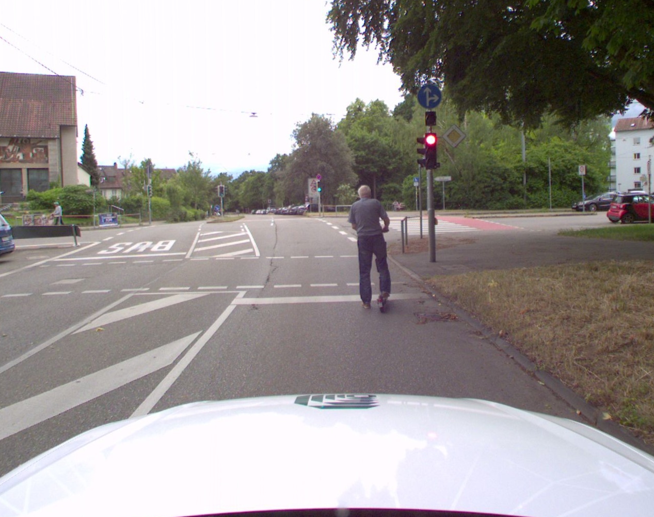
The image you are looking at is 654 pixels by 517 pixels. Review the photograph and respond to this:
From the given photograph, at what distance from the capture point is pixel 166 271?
11.8 metres

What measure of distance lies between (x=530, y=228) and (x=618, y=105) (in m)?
8.88

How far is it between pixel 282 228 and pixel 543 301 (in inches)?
790

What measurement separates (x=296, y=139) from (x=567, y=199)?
27.1 metres

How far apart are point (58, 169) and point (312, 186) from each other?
2418cm

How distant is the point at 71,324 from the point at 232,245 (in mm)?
11191

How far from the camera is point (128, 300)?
825cm

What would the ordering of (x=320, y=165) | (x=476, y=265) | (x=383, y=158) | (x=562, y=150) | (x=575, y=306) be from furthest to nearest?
(x=383, y=158)
(x=320, y=165)
(x=562, y=150)
(x=476, y=265)
(x=575, y=306)

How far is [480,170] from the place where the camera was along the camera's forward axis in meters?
41.9

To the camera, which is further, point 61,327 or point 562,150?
point 562,150

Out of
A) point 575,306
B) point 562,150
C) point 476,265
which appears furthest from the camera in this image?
point 562,150

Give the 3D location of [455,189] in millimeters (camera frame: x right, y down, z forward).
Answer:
(11162, -5980, 43008)

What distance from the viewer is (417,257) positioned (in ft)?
43.5

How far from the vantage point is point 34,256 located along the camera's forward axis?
16661 mm

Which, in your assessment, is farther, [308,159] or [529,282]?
[308,159]

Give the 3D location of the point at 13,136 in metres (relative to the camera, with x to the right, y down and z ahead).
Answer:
(-25.92, -9.99, 40.69)

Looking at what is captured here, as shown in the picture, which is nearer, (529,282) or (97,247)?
(529,282)

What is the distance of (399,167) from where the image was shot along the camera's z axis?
6154 centimetres

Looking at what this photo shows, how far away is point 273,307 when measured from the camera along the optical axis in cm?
762

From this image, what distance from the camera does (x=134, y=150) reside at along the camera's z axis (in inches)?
3031

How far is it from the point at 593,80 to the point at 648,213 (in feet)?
40.5

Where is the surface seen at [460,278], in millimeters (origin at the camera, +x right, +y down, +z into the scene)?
(2240, 304, 8436)

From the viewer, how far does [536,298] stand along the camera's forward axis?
20.8ft
